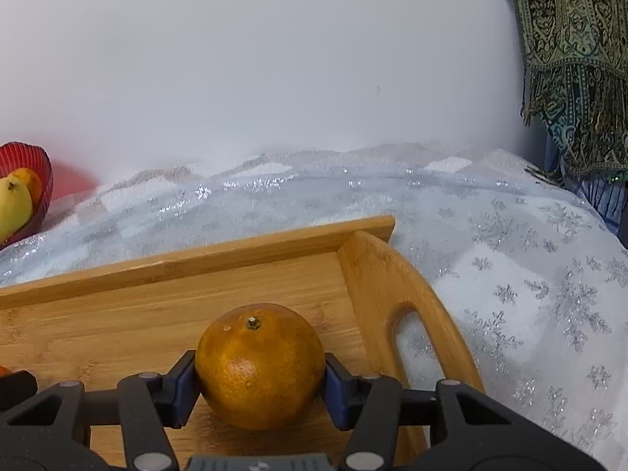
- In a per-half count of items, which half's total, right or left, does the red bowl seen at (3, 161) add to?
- Left
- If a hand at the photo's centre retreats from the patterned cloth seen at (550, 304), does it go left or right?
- Left
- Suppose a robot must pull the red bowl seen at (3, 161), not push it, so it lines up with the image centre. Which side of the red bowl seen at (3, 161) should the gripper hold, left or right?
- Right
